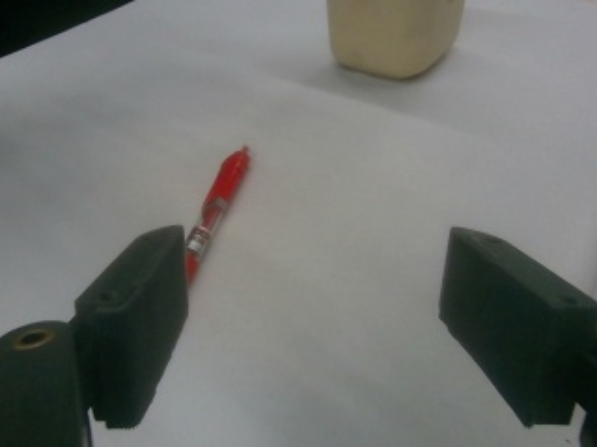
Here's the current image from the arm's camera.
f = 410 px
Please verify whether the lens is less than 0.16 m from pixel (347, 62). No.
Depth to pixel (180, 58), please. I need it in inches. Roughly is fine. 15 in.
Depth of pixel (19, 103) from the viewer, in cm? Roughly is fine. 35 cm.
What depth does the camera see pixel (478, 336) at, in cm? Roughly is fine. 9 cm.
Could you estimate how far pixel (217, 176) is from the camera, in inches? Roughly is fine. 10 in.
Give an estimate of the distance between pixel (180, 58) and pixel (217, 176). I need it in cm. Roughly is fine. 19 cm.
